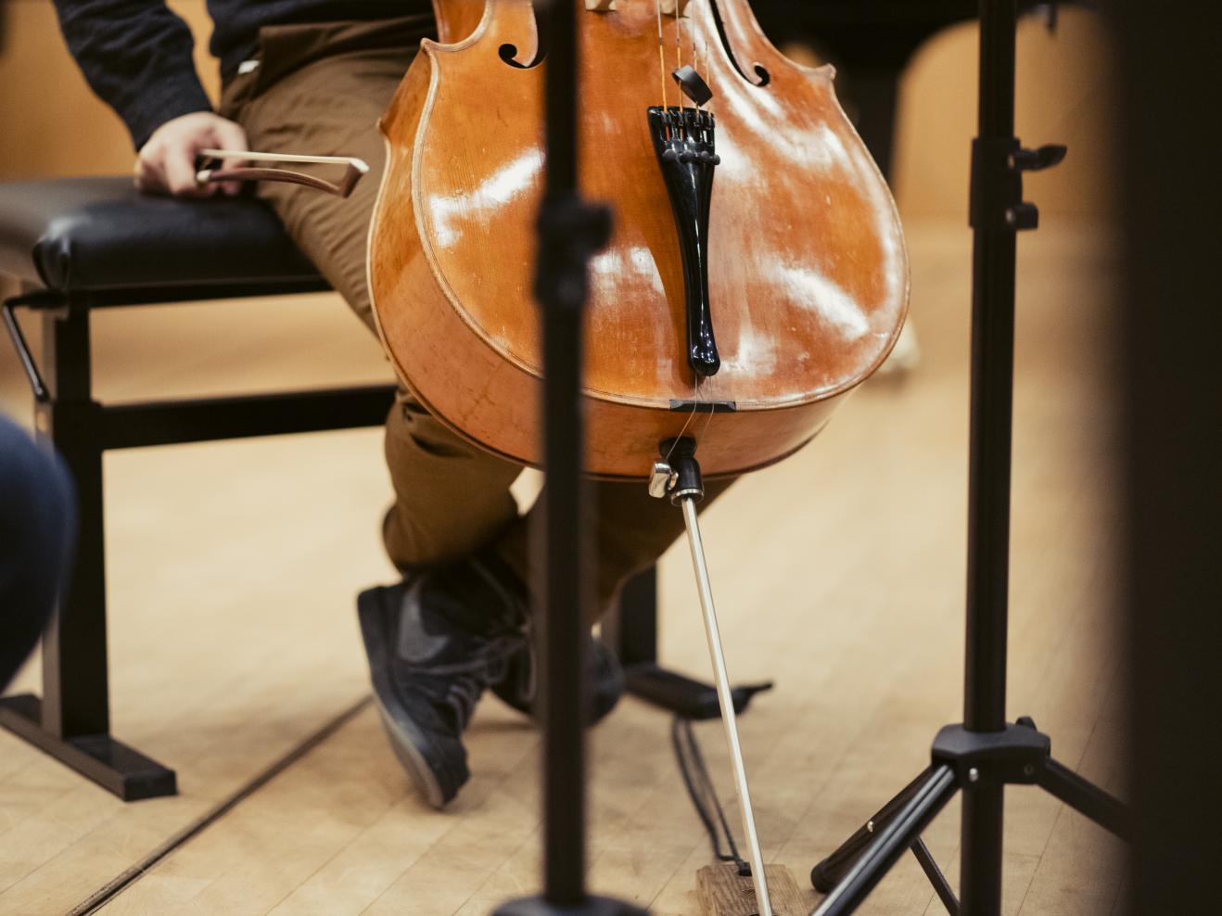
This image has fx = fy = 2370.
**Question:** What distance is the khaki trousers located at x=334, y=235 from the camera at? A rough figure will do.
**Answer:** I'd estimate 207cm.

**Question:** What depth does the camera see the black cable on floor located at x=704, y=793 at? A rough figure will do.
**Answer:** Roughly 213cm from the viewpoint.

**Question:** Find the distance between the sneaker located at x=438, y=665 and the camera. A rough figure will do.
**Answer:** 214cm from the camera.

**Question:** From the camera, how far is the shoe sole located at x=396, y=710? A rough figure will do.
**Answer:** Somewhere near 210cm.

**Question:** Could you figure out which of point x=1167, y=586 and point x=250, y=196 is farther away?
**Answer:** Point x=250, y=196 is further.

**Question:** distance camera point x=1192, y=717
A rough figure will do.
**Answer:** Approximately 132cm.

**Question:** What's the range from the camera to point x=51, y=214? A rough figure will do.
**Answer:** Close to 209cm.

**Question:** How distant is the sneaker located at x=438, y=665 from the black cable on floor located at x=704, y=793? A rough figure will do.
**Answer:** 27cm

